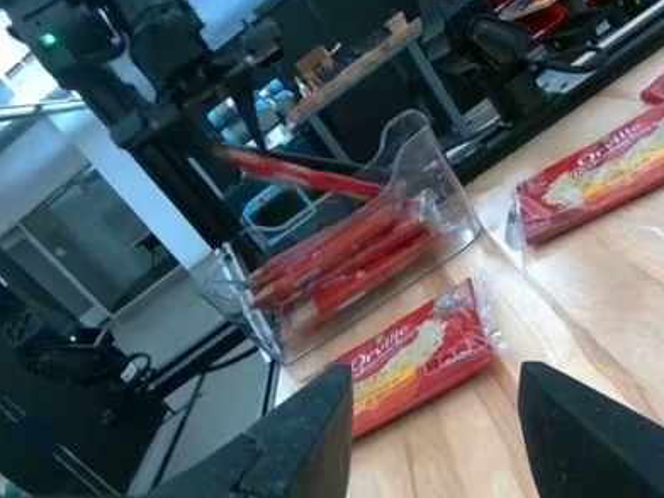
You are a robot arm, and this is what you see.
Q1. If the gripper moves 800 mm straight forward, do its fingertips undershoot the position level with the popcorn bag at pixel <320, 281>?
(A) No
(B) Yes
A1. A

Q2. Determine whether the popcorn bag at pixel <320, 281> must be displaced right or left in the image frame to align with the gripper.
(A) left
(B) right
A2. B

